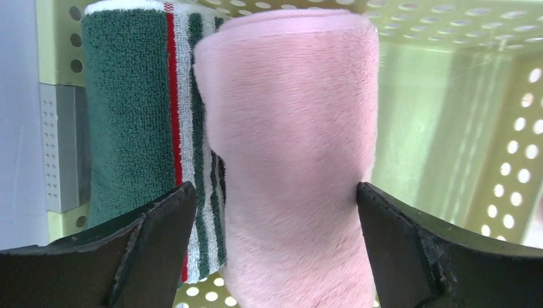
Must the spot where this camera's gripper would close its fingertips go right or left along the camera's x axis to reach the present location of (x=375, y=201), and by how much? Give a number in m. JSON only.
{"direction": "right", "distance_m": 0.044}

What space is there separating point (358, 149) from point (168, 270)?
0.102m

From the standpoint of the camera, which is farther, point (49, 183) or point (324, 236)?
point (49, 183)

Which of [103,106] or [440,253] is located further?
[103,106]

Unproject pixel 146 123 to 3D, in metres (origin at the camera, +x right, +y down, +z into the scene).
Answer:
(-0.072, -0.017, 0.154)

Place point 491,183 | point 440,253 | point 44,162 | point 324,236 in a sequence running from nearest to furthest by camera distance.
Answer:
point 440,253
point 324,236
point 44,162
point 491,183

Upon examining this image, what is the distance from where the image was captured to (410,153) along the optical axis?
0.201 meters

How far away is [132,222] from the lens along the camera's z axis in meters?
0.090

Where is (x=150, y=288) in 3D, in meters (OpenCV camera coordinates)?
(-0.044, 0.046, 0.095)

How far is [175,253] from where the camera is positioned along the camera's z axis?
118mm

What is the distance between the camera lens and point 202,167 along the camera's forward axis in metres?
0.165

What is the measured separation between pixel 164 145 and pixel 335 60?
10.2 cm

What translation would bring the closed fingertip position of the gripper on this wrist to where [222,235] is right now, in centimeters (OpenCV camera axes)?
(-3.4, 3.3, 2.8)

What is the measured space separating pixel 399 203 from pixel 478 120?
0.410ft

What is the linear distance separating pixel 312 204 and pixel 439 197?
0.121 metres

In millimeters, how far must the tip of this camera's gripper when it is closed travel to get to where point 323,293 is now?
63

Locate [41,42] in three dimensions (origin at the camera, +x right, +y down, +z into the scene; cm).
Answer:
(-13.7, -6.5, 16.0)

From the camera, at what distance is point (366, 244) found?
0.134 meters

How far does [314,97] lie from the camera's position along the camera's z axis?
0.125 metres

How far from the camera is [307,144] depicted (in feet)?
0.429

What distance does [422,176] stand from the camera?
0.203 metres

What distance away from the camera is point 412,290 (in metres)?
0.089

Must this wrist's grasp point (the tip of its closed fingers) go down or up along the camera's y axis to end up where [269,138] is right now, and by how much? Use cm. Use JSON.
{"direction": "up", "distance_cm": 2.6}

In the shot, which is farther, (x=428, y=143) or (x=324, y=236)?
(x=428, y=143)

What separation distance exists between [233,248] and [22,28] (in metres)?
0.171

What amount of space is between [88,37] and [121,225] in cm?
11.6

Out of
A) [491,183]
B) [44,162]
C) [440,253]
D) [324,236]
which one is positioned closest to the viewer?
[440,253]
